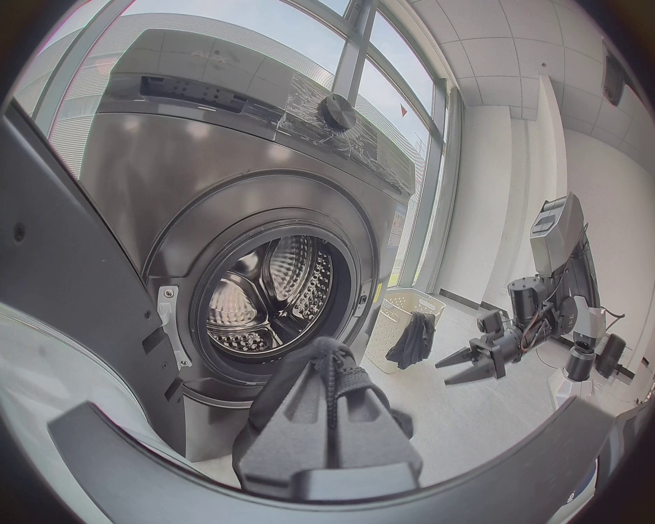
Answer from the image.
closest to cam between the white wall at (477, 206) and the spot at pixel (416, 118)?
spot at pixel (416, 118)
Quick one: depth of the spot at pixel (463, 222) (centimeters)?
186.8
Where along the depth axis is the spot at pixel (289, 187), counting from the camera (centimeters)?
22.4
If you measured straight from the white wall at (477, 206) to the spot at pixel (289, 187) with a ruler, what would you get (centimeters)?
250.6
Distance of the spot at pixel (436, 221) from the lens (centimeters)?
181.5
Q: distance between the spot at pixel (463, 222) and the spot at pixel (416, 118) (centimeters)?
134.7
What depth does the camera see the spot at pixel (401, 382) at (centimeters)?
70.4
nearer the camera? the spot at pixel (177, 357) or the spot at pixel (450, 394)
spot at pixel (177, 357)
